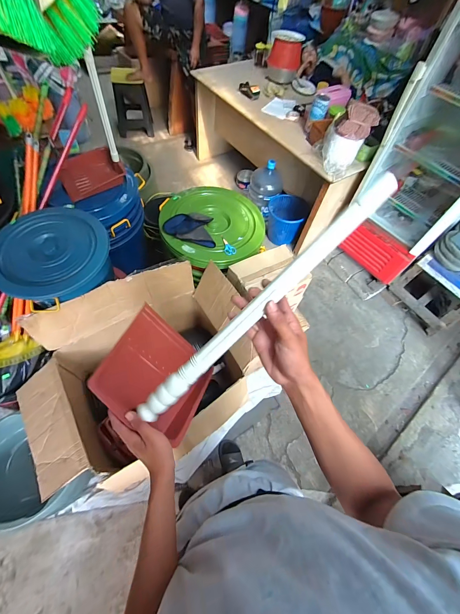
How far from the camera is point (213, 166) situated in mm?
2416

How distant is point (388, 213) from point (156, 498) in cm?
192.3

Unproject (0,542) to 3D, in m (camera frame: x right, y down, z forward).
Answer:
(-0.976, 0.999, 1.107)

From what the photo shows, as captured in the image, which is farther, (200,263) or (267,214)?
(267,214)

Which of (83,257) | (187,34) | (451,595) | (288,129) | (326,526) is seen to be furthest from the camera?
(187,34)

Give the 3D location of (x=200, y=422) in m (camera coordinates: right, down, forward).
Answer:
(-0.117, 0.464, 1.049)

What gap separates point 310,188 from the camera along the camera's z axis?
1.816m

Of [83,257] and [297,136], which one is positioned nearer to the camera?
[83,257]

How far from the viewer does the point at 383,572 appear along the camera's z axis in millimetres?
221

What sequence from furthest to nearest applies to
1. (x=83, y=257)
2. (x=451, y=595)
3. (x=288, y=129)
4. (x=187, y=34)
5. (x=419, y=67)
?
(x=187, y=34), (x=288, y=129), (x=419, y=67), (x=83, y=257), (x=451, y=595)

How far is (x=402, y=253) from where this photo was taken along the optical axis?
159.5cm

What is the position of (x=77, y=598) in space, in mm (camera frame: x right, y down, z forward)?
(-607, 1159, 1039)

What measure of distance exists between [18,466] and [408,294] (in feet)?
7.583

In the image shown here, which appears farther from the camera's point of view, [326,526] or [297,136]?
[297,136]

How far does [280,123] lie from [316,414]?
1.897 metres

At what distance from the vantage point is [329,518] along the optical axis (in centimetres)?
29.4

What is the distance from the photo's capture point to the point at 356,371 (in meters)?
1.657

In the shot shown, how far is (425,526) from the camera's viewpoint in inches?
11.41

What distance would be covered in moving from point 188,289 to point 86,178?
0.731 meters

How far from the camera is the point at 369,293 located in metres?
1.844

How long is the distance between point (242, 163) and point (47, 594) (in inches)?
113.98

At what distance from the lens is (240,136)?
220.9 cm

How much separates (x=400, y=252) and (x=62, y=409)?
6.271ft
